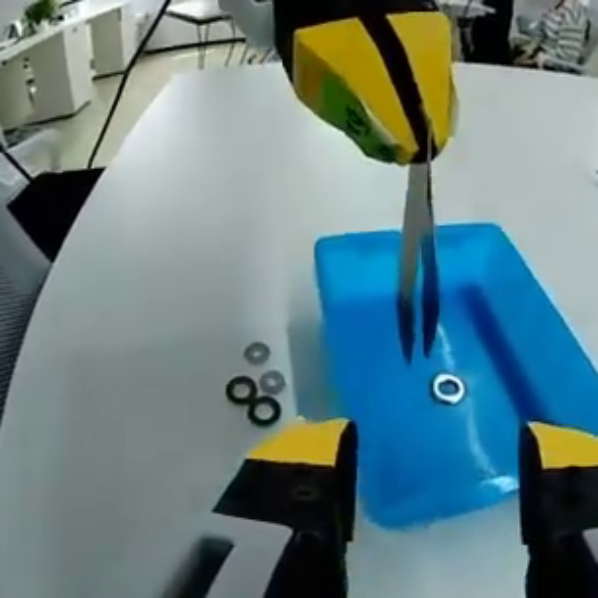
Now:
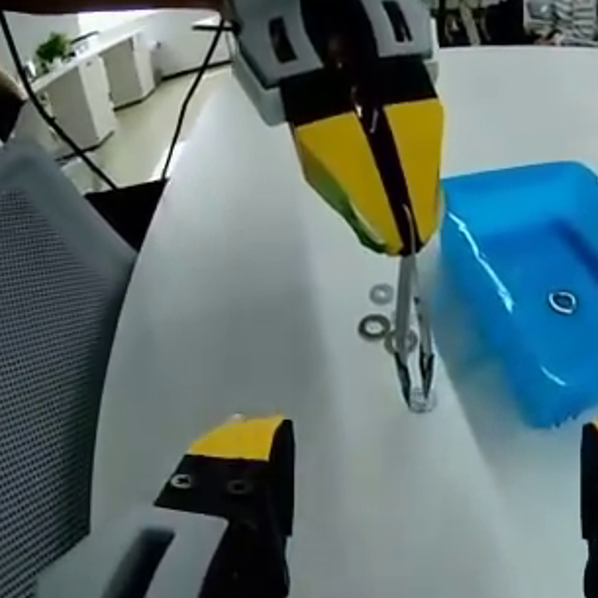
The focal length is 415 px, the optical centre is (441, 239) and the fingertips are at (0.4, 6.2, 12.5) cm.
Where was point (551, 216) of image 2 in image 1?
[460, 282]
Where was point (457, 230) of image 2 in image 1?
[329, 299]
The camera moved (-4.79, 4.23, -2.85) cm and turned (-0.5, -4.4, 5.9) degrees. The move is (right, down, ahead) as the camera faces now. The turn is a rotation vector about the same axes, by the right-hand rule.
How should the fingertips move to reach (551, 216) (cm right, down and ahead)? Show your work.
Match in image 1: (460, 282)
Lens distortion: small
Without the rotation = (460, 282) rotated by (0.5, 4.4, -5.9) degrees = (496, 275)
Disparity in y = 275 - 216 = 59 px
Pixels from centre = 275 - 239 = 36 px
Depth = (focal length * move down - pixels from centre * move ahead) / disparity = (415 * 4.23 - 36 * (-2.85)) / 59 = (1755.45 - (-102.6)) / 59 = 1858.05 / 59 = 31.5 cm
Right of the camera: about 8.6 cm
Down from the camera: about -1.8 cm
From the fingertips = (right, down, depth) - fingertips = (8.6, -1.8, 31.5) - (0.4, 6.2, 12.5) = (8.2, -8.0, 19.0) cm
Would closing now pinch that exact spot? no
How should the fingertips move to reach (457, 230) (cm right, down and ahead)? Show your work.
Match in image 1: (329, 299)
Lens distortion: small
Without the rotation = (329, 299) rotated by (0.5, 4.4, -5.9) degrees = (369, 304)
Disparity in x = 369 - 457 = -88 px
Pixels from centre = 369 - 441 = -72 px
Depth = (focal length * move right - pixels from centre * move ahead) / disparity = (415 * (-4.79) - (-72) * (-2.85)) / (-88) = (-1987.85 - 205.2) / (-88) = -2193.05 / (-88) = 24.9 cm
Right of the camera = (x - centre x) * depth / focal length = (457 - 441) * 24.9 / 415 = 1.0 cm
Down from the camera = (y - centre y) * depth / focal length = (230 - 239) * 24.9 / 415 = -0.5 cm
From the fingertips = (right, down, depth) - fingertips = (1.0, -0.5, 24.9) - (0.4, 6.2, 12.5) = (0.6, -6.7, 12.4) cm
Would closing now pinch that exact spot? no
